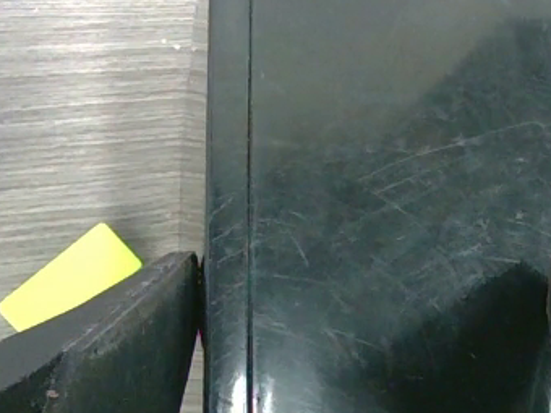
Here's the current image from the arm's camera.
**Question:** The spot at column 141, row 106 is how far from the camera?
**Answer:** 33.5 cm

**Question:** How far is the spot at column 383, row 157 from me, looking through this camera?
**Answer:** 14.0 cm

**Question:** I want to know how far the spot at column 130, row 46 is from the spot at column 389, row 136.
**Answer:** 22.7 cm

